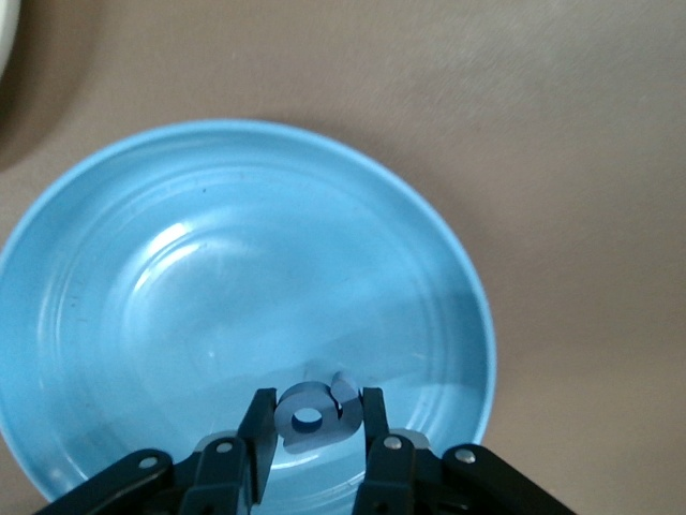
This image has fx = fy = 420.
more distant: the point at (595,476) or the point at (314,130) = The point at (595,476).
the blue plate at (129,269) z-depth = 172 millimeters.
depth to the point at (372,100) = 163 millimeters.
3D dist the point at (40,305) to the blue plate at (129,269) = 36 millimeters.
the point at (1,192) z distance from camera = 169 millimeters.
